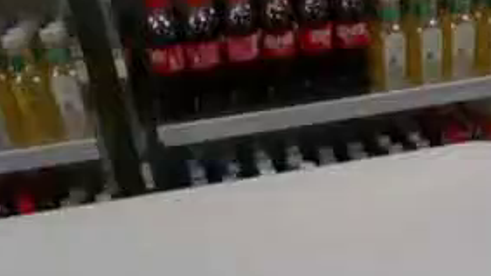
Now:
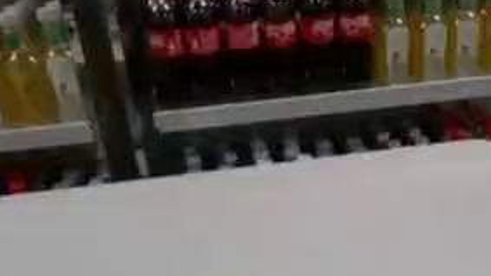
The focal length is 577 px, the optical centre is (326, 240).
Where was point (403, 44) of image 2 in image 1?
[400, 49]
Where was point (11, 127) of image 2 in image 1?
[17, 147]
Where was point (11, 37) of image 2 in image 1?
[15, 59]
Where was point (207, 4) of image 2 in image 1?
[206, 19]
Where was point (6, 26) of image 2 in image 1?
[10, 49]
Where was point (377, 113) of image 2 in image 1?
[377, 119]
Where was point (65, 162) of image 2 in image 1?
[72, 179]
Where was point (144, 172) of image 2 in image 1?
[151, 186]
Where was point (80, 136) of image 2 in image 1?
[86, 153]
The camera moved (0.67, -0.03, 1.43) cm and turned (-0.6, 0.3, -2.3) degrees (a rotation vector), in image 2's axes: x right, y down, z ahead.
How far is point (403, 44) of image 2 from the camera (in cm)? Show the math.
Match in image 1: (400, 49)
Lens distortion: small
Without the rotation = (400, 49) rotated by (0.6, -0.3, 2.3) degrees = (405, 45)
Parallax in x = 405 - 403 = 2 px, too small to triangulate
Depth by eye ≈ 112.6 cm
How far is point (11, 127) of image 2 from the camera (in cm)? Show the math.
Match in image 1: (17, 147)
Lens distortion: small
Without the rotation = (17, 147) rotated by (0.6, -0.3, 2.3) degrees = (17, 128)
Parallax in x = 17 - 11 = 6 px, too small to triangulate
Depth by eye ≈ 107.1 cm
